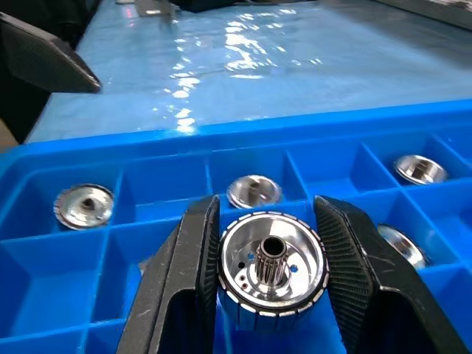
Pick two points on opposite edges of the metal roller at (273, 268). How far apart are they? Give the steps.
Physical span ≈ 3.4 cm
Edge pixels: (273, 212), (273, 330)
Apparent span = 330 - 212 = 118 px
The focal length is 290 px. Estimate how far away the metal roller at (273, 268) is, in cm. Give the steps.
Distance from the camera = focal length × physical span / apparent span = 290 × 3.4 / 118 = 8.4 cm
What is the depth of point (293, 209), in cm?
13.7
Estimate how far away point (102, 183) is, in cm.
17.4
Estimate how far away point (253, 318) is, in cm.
7.7
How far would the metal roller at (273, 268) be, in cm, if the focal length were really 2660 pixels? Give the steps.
Distance from the camera = focal length × physical span / apparent span = 2660 × 3.4 / 118 = 76.6 cm
